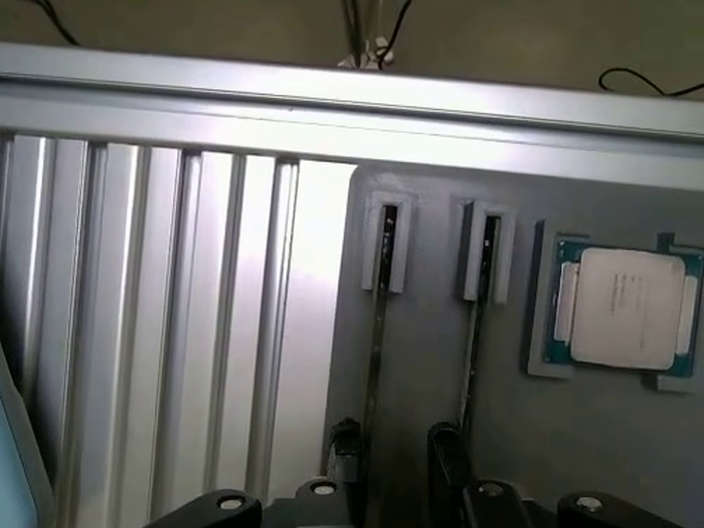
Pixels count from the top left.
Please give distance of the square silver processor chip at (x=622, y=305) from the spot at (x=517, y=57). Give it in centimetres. About 100.5cm.
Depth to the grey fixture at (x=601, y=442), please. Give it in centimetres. About 20.9cm.
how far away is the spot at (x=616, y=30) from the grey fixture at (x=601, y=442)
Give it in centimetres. About 109.8cm.
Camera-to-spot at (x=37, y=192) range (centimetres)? About 22.1cm.
